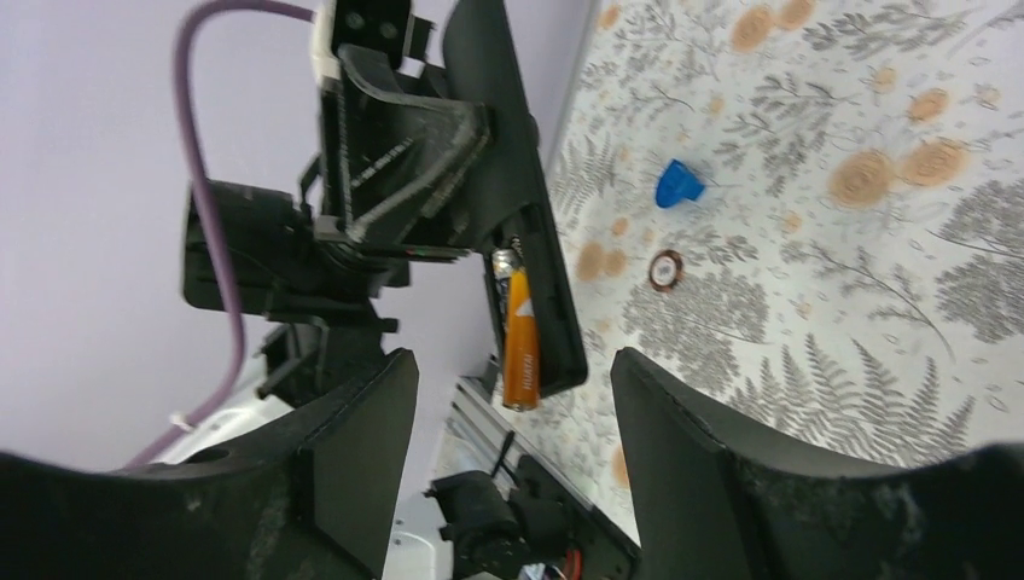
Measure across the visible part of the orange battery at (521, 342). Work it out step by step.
Real size ≈ 4.3 cm
Edge pixels: (521, 270), (521, 411)
Size in pixels = 411 - 270 = 141 px
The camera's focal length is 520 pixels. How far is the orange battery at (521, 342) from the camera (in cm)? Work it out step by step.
Distance = focal length * real size / size in pixels = 520 * 4.3 / 141 = 15.9 cm
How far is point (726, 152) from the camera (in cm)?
45.0
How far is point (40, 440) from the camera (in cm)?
56.5
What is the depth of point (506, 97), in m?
0.172
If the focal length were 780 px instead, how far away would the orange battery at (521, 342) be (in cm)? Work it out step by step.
Distance = focal length * real size / size in pixels = 780 * 4.3 / 141 = 23.8 cm
